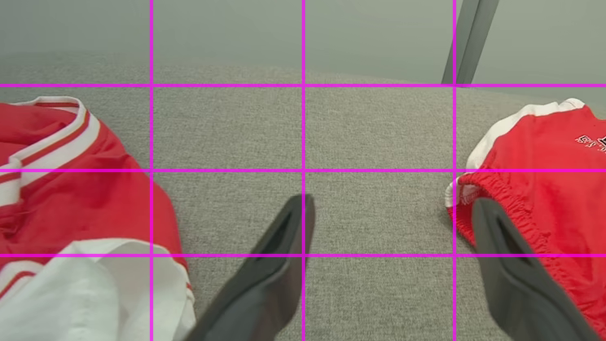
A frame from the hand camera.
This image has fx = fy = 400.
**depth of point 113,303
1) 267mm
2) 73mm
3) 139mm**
3

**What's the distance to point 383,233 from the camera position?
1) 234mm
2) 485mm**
1

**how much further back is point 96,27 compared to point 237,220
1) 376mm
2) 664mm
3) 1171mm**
1

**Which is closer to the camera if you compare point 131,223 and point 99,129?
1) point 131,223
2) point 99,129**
1

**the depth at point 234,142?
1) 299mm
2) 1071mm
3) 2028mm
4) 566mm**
1

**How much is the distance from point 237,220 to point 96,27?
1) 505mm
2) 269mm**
1

